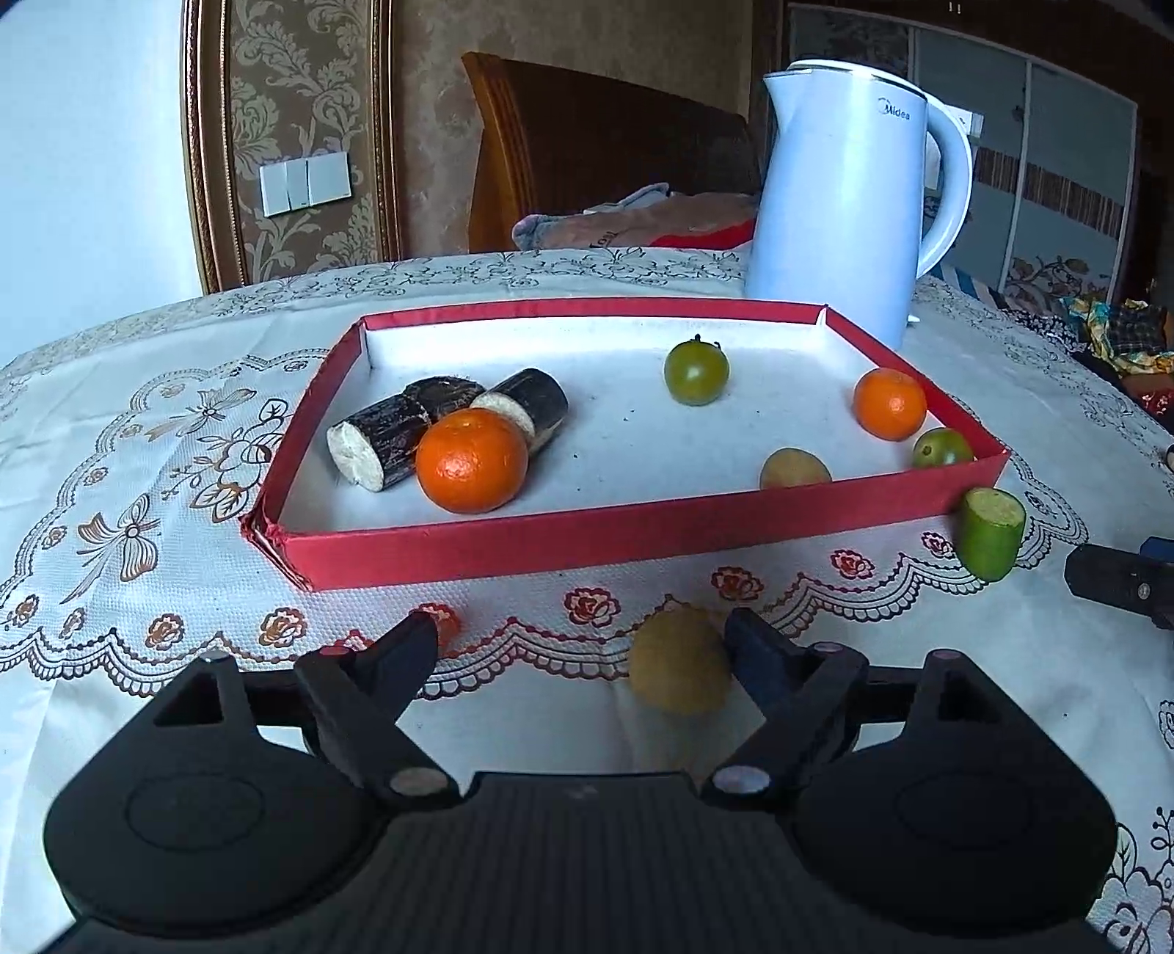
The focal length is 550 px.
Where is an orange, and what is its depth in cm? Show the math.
Location: (470, 459)
Endpoints: (415, 461), (527, 461)
Size in pixels = 527 - 415 = 112 px
Actual size ≈ 4.2 cm
Depth = focal length × actual size / size in pixels = 550 × 4.2 / 112 = 20.6 cm
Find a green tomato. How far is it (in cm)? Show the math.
Location: (695, 365)
Endpoints: (682, 343), (711, 401)
Size in pixels = √((711 - 682)² + (401 - 343)²) = 65 px
Actual size ≈ 3.4 cm
Depth = focal length × actual size / size in pixels = 550 × 3.4 / 65 = 28.8 cm
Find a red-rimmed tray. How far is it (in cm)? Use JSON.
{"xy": [642, 475], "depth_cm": 23.9}
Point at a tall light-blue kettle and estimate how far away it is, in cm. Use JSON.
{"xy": [837, 233], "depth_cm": 35.4}
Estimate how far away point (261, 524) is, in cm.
15.9
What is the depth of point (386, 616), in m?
0.173
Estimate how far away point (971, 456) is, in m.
0.213
